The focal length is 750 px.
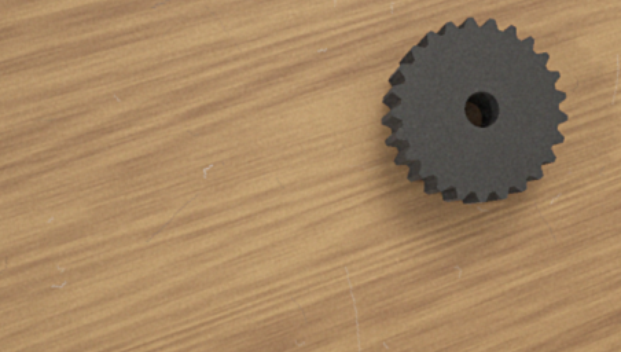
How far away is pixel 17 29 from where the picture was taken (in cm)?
20.0

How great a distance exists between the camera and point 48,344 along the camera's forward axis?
19.5 cm

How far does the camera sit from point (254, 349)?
0.199 metres

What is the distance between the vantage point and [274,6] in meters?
0.206

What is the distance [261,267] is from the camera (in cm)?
20.0

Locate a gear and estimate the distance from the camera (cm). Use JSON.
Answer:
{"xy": [500, 101], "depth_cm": 19.4}

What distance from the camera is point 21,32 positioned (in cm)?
20.0

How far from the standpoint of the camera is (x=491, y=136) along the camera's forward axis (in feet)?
0.633
